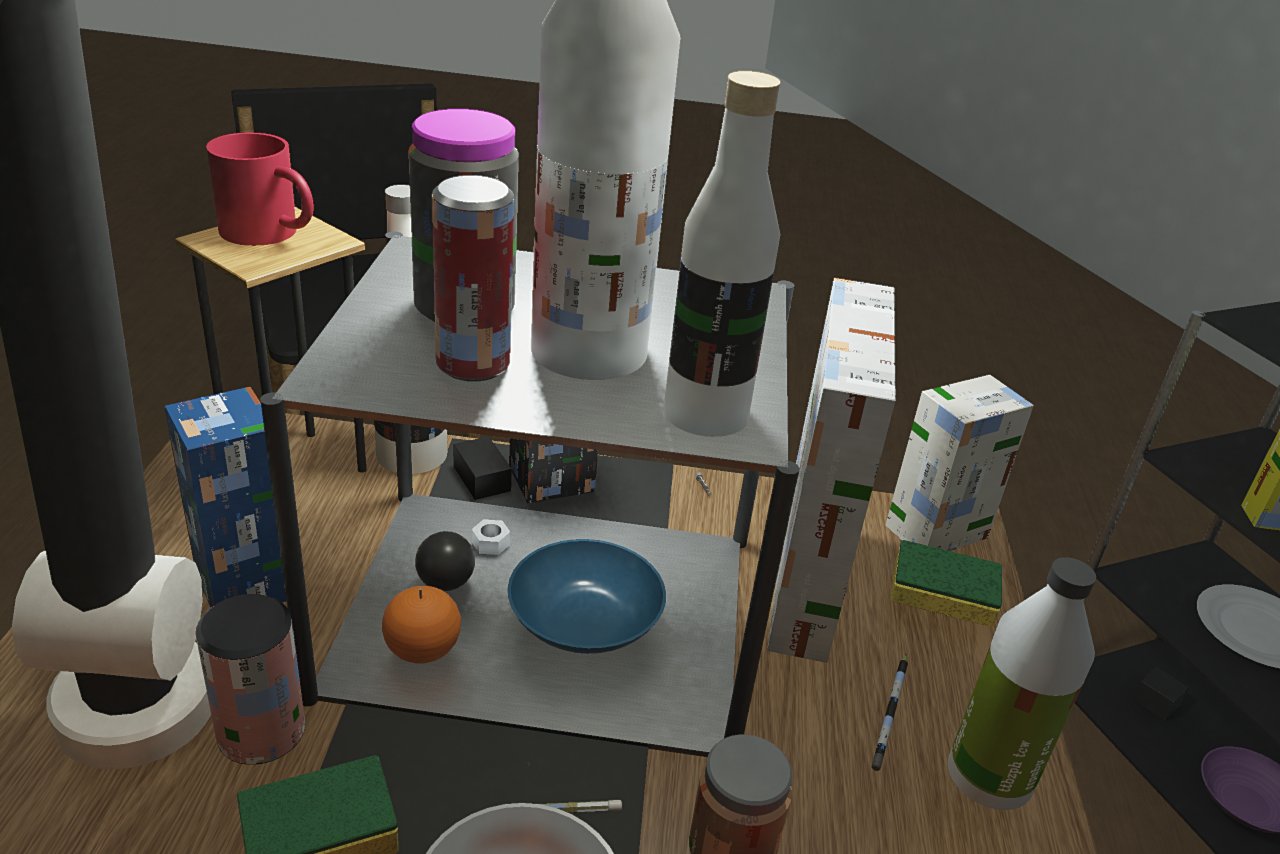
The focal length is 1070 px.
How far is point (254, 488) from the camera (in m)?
0.89
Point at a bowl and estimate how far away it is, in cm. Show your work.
Pixel: (586, 595)
Edges: (508, 596), (665, 596)
Apparent span = 665 - 508 = 157 px
Physical span ≈ 14.1 cm
Depth = focal length · physical span / apparent span = 1070 · 14.1 / 157 = 96.1 cm
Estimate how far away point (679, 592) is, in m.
1.02
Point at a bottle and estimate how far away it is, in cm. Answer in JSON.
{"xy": [1025, 691], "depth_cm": 78.0}
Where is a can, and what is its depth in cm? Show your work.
Pixel: (473, 276)
Edges: (473, 176), (473, 381)
Apparent span = 381 - 176 = 205 px
Physical span ≈ 14.0 cm
Depth = focal length · physical span / apparent span = 1070 · 14.0 / 205 = 73.1 cm
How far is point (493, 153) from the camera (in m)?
0.75
